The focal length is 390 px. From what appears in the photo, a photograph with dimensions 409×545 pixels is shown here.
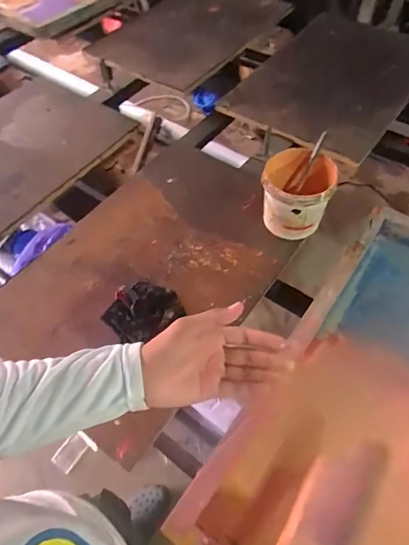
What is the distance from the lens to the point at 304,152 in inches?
29.00

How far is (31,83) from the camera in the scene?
1.143 meters

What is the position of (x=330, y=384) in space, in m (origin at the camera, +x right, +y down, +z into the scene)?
(0.202, 0.179, 0.618)

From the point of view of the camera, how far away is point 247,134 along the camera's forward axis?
2.559 metres

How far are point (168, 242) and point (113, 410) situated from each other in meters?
0.439

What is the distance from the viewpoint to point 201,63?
152.3 cm

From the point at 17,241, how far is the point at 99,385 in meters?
1.398

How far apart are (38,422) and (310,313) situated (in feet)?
1.409

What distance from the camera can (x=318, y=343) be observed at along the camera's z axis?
645 mm

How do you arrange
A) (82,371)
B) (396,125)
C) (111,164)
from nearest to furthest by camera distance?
(82,371) < (396,125) < (111,164)

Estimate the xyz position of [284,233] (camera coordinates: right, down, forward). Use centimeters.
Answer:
(15.5, -7.6, 75.5)

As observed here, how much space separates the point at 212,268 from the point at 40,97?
816 mm

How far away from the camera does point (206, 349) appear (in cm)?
42.9

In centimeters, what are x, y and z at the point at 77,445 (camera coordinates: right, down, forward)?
(-45.9, 62.5, 140.1)

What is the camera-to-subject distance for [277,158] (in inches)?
27.98

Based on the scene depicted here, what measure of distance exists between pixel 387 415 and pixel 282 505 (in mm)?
216

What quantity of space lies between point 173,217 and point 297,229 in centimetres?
25.1

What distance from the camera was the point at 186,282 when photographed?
29.83 inches

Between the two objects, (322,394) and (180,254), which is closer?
(322,394)

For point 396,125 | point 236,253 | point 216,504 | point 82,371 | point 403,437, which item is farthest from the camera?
point 396,125

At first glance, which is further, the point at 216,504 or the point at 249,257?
the point at 249,257

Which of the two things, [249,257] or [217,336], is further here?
[249,257]

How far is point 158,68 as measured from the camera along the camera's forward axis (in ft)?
4.596
